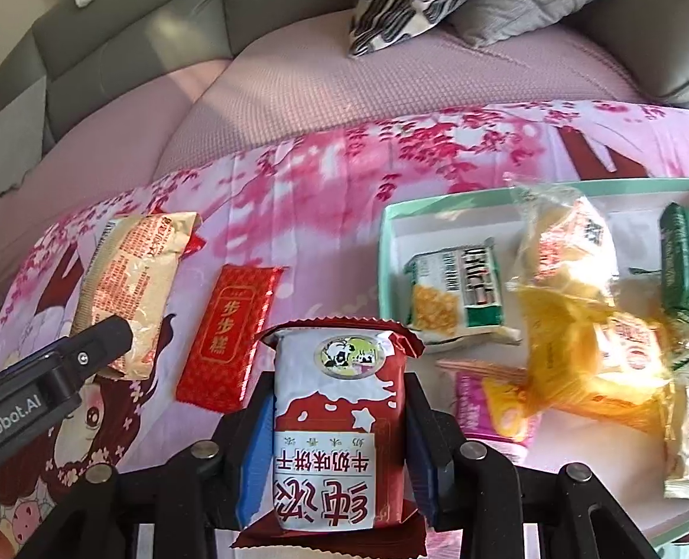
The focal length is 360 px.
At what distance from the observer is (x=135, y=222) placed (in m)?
0.152

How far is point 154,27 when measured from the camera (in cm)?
71.0

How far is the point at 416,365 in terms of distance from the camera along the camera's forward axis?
8.01 inches

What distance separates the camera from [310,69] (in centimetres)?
45.3

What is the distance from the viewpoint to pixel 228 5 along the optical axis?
2.346 feet

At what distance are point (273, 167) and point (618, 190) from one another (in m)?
0.317

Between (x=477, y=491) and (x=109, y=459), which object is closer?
(x=477, y=491)

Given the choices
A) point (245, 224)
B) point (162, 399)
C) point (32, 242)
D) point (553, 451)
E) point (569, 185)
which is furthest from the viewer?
point (32, 242)

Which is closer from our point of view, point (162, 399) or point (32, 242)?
point (162, 399)

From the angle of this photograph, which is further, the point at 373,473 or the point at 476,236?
the point at 476,236

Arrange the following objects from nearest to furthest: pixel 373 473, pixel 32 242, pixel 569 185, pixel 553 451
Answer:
pixel 373 473 → pixel 553 451 → pixel 569 185 → pixel 32 242

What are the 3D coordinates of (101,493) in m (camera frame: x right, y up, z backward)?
(-0.052, -0.046, -0.055)

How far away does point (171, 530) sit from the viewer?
0.162 ft

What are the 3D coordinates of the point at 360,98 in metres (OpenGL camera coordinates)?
(0.021, 0.219, -0.402)

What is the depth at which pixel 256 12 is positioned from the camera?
0.712m

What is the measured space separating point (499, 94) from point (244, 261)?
32.6 cm

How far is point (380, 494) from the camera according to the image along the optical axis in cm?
9.0

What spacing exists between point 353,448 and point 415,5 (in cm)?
50.1

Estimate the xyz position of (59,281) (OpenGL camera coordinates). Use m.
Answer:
(-0.353, 0.000, -0.350)

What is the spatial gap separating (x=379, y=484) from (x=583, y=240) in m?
0.168

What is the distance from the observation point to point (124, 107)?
0.731m

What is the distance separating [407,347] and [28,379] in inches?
4.70

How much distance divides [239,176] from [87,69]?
0.964m
